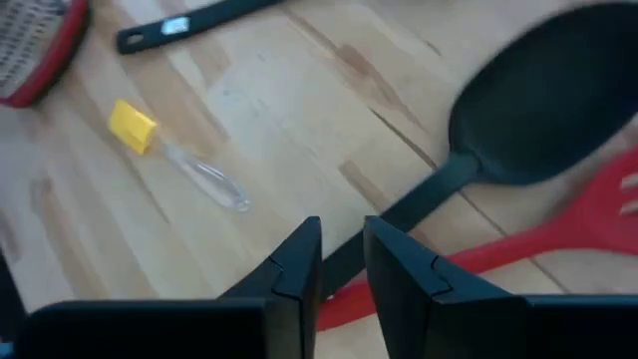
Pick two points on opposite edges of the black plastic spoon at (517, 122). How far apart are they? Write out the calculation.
Physical span ≈ 6.6 cm
Edge pixels: (481, 71), (554, 174)
Apparent span = √((554 - 481)² + (174 - 71)²) = 126 px
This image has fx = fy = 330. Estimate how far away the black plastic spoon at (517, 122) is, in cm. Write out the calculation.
Depth = focal length · physical span / apparent span = 330 · 6.6 / 126 = 17.3 cm
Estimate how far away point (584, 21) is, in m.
0.153
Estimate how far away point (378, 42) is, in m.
0.223
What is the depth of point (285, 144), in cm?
23.7
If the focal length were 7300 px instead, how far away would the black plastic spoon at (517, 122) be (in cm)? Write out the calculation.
Depth = focal length · physical span / apparent span = 7300 · 6.6 / 126 = 382.4 cm
